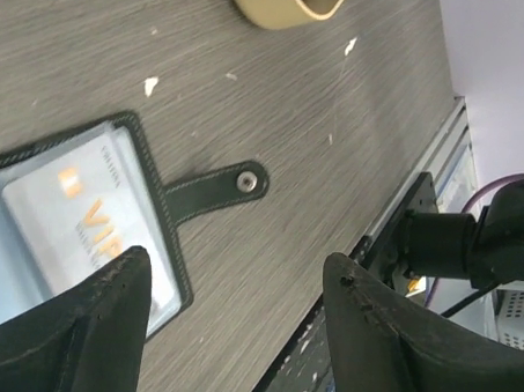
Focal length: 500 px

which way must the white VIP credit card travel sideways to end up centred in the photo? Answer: right
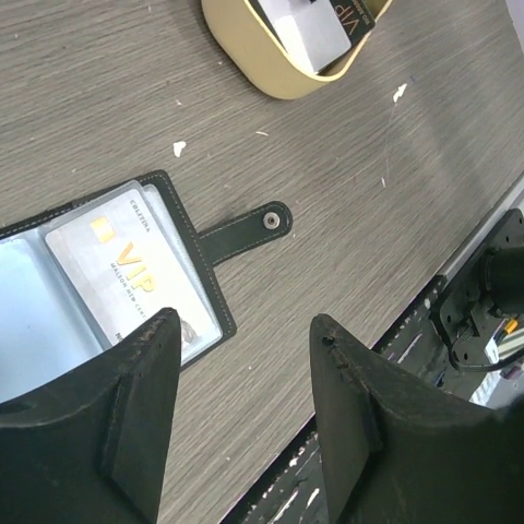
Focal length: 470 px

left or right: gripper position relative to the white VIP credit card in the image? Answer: right
